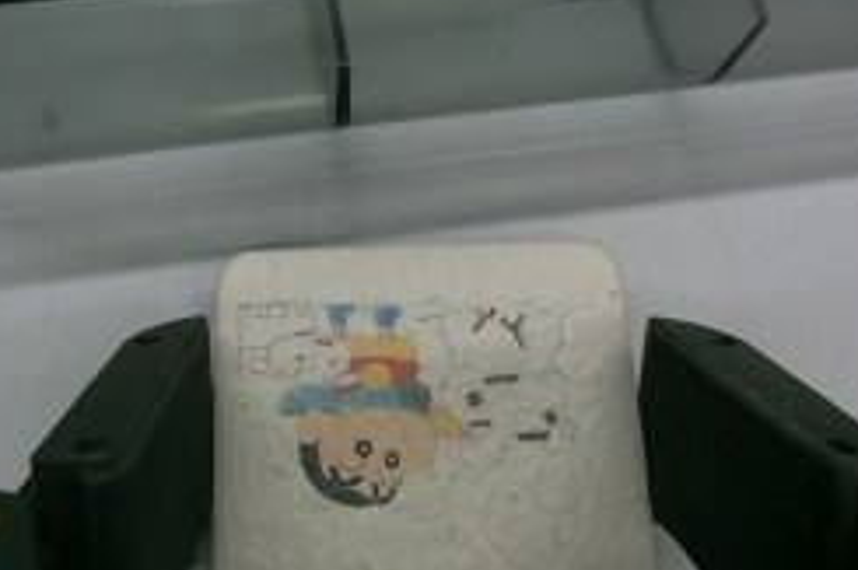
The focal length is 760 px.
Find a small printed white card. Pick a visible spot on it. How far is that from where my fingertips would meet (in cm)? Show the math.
Where the fingertips would meet: pixel (429, 369), depth ~ 11.4 cm
Small printed white card: pixel (432, 529), depth ~ 8.6 cm
Ahead = object depth - fingertip depth = 8.6 - 11.4 = -2.8 cm
Right of the fingertips ~ -0.2 cm
Down from the fingertips ~ 1.6 cm
Total distance = sqrt(ahead**2 + right**2 + down**2) = sqrt((-2.8)**2 + (-0.2)**2 + 1.6**2) = 3.2 cm
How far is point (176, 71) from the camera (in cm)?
9.6
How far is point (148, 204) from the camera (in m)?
0.12
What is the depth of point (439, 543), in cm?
8.5
